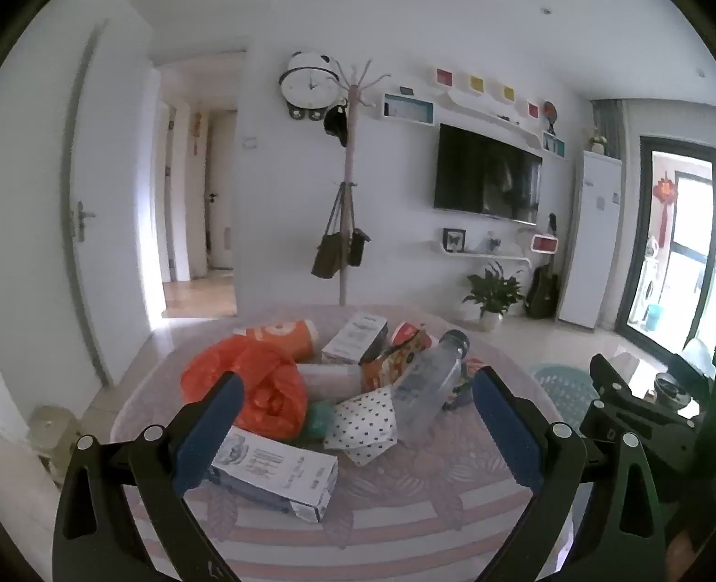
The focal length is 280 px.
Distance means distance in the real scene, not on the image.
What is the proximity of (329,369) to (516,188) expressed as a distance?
229.2 centimetres

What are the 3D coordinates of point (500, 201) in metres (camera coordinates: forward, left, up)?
(1.951, -1.125, 0.703)

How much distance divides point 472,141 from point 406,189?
2.132 feet

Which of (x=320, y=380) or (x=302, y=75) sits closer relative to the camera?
(x=320, y=380)

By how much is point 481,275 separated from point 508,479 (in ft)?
7.129

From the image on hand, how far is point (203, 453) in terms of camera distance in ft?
0.220

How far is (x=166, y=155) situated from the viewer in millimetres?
2297

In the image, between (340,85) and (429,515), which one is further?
(340,85)

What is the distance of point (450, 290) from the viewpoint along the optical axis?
214.8cm

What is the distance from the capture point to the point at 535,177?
76.57 inches

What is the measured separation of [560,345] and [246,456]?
2.422 meters

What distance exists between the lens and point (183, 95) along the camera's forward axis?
197.6cm

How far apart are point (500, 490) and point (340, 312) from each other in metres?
0.420

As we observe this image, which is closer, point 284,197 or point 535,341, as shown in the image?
point 284,197

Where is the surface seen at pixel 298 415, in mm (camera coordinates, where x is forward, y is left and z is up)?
(240, 55, -115)

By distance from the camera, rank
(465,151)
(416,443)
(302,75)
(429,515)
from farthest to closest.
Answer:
(465,151) → (302,75) → (416,443) → (429,515)

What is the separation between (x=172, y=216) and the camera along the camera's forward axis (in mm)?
2562

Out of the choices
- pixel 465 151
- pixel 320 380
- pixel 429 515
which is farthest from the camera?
pixel 465 151

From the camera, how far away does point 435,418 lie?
295 mm

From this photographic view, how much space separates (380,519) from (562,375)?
1.822 feet

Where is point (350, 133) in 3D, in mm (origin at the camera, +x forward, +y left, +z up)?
(1429, 45, 894)

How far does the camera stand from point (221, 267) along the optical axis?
3.200m

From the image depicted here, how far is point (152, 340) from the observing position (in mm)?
1638
